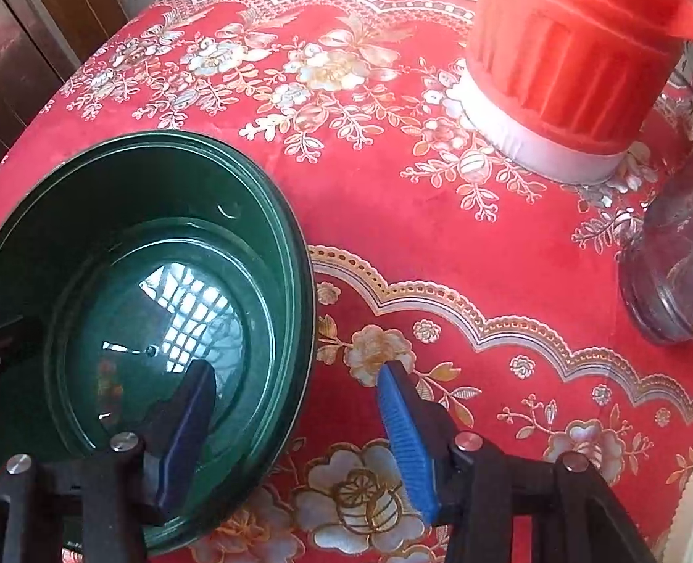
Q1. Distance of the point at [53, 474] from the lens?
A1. Around 58 mm

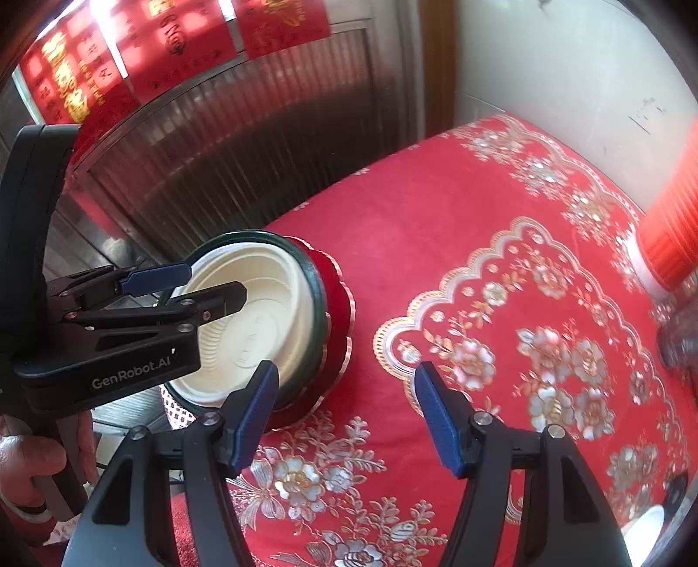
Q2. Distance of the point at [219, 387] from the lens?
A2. Around 199 mm

